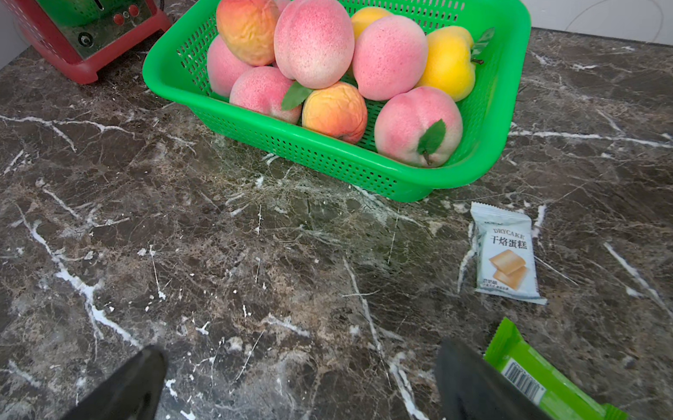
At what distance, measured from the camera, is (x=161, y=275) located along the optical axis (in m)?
0.293

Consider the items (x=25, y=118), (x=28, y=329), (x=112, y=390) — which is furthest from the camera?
(x=25, y=118)

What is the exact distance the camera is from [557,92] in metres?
0.391

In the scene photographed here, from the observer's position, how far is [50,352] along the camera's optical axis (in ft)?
0.860

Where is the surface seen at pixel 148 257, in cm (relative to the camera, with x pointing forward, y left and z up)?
(30.2, 20.7, -4.9)

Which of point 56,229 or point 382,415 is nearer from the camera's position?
point 382,415

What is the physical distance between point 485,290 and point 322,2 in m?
0.283

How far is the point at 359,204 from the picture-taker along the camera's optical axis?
327mm

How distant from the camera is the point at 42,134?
383 millimetres

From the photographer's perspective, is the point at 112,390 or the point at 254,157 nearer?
the point at 112,390

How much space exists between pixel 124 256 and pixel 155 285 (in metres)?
0.056

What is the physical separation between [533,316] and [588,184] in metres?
0.153

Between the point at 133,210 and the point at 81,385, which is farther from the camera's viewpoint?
the point at 133,210

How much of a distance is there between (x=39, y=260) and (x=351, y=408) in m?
0.367

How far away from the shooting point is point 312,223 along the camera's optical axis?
12.50 inches

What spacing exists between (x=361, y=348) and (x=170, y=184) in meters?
0.279

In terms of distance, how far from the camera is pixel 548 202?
12.82 inches

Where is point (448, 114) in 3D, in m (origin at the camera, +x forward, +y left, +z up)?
(0.276, -0.100, 0.083)

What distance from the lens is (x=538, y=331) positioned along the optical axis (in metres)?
0.273

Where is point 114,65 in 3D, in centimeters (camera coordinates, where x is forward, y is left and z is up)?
(44.8, 38.4, 23.3)

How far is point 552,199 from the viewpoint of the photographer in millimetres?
327

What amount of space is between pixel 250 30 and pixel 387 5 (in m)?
0.190

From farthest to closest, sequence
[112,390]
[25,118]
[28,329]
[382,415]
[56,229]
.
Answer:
[25,118] → [56,229] → [28,329] → [382,415] → [112,390]
